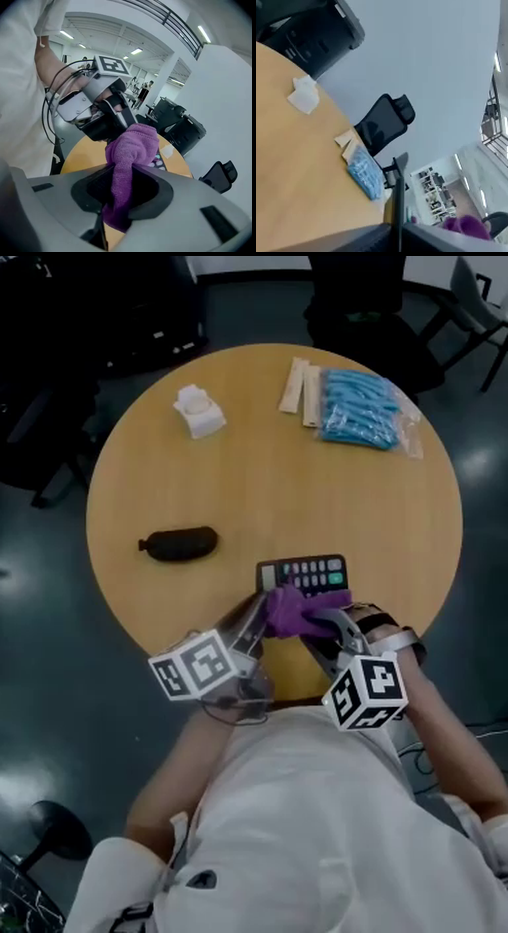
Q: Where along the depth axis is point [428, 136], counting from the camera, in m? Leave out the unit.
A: 2.59
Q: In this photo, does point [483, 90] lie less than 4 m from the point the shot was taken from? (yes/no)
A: Yes.
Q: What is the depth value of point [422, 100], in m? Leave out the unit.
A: 2.29
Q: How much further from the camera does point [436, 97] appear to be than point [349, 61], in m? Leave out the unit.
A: 0.30
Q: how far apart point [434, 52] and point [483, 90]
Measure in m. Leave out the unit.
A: 1.08
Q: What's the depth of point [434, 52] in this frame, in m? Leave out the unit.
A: 1.97
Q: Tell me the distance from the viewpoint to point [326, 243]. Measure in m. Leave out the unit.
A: 0.06
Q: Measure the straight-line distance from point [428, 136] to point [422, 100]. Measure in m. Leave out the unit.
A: 0.67
